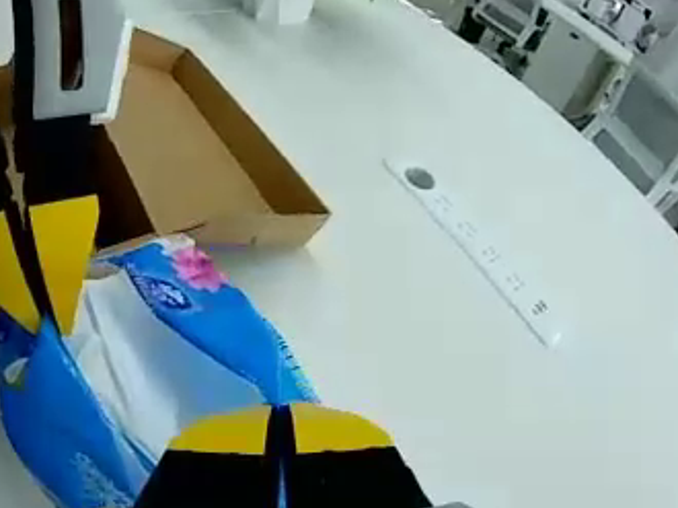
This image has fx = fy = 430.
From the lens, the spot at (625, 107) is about 156.9 centimeters away.
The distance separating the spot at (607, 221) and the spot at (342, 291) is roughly 52.3 centimeters.
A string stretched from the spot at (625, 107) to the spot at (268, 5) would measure 170.3 centimeters.
